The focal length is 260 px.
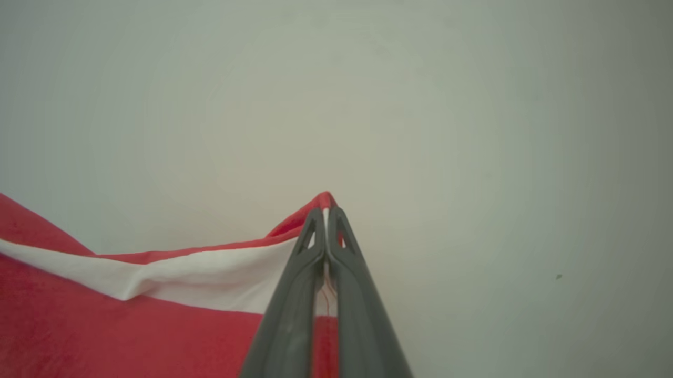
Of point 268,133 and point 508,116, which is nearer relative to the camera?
point 508,116

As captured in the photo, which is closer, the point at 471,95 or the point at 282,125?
the point at 471,95

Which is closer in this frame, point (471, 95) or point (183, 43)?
point (471, 95)

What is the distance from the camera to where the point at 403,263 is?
359mm

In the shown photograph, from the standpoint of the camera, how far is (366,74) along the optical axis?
0.32 meters

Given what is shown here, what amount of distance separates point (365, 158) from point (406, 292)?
0.648 feet

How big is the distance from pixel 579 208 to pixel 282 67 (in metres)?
0.41

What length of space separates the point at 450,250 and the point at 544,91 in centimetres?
21.4

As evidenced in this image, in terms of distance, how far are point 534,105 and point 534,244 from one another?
0.17 meters

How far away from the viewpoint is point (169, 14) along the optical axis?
1.134ft

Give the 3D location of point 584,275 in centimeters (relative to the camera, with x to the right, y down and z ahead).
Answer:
(31.4, 8.6, 31.6)

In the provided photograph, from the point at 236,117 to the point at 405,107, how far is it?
0.24 m

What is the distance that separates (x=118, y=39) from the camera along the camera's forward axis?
36.0cm

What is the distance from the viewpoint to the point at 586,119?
0.28 metres

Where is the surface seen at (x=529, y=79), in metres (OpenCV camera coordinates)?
(0.218, -0.149, 0.285)

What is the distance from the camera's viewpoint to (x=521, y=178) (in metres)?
0.30

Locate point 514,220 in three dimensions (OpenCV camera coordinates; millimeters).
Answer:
(216, 14, 312)

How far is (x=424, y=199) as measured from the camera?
0.33m

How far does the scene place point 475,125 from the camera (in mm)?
306

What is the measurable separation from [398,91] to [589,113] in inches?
8.40

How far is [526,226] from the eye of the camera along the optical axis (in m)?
0.31
